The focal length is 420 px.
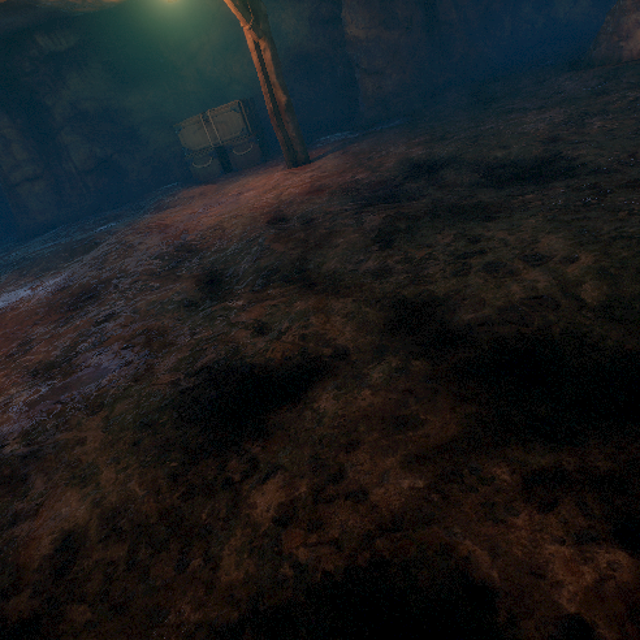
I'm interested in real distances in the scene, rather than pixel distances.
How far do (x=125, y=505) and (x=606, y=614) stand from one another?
202 cm

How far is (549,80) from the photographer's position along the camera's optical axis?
29.1 feet

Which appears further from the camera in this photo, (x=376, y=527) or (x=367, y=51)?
(x=367, y=51)

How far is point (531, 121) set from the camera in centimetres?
621

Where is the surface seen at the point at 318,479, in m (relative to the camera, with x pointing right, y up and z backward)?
(-0.01, -0.72, -1.89)

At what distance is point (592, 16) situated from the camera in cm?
1445

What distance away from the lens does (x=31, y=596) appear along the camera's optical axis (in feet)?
5.87

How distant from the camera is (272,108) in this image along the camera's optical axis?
29.1ft

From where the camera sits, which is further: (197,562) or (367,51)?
(367,51)

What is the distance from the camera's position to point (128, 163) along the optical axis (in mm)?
14567

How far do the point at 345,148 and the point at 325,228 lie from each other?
560cm

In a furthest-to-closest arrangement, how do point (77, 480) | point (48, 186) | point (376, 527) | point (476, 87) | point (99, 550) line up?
point (48, 186) → point (476, 87) → point (77, 480) → point (99, 550) → point (376, 527)

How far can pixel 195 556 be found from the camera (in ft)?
5.80

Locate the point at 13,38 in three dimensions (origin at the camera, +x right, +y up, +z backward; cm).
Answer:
(-855, 786, -1134)

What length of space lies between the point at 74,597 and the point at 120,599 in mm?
225

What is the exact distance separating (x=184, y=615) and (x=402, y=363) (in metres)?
1.59

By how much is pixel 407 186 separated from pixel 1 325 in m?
5.86

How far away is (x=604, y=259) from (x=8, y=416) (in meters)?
4.38

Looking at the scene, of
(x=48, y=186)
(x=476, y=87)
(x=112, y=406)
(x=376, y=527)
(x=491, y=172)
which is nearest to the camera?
(x=376, y=527)

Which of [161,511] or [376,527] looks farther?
[161,511]

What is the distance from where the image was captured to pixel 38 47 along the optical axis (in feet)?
38.3

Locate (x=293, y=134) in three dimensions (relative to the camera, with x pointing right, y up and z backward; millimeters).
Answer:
(-600, 4130, -9205)

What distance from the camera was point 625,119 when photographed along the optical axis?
515 cm
